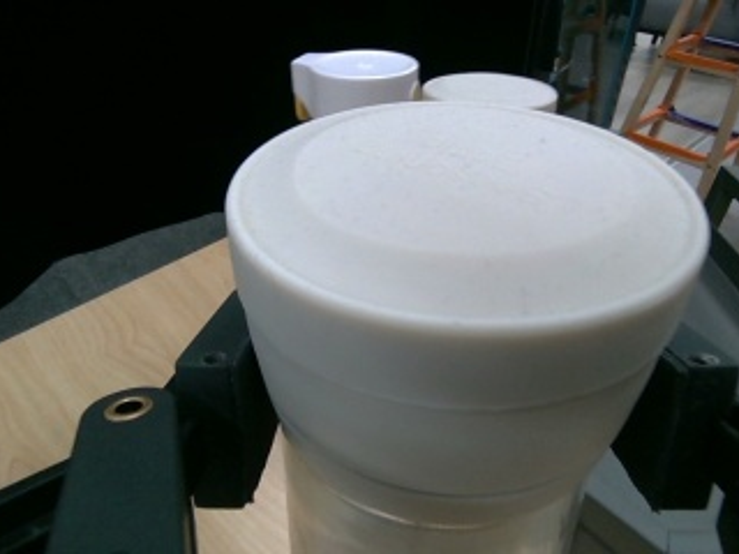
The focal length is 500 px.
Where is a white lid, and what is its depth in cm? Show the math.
Location: (463, 213)
Endpoints: (229, 196), (708, 236)
Apparent size = √((708 − 229)² + (236 − 196)²) = 481 px
Actual size ≈ 5.8 cm
Depth = focal length × actual size ÷ apparent size = 500 × 5.8 ÷ 481 = 6.0 cm
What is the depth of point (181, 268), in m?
0.579
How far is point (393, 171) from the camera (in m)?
0.067
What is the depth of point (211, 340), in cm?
7.7
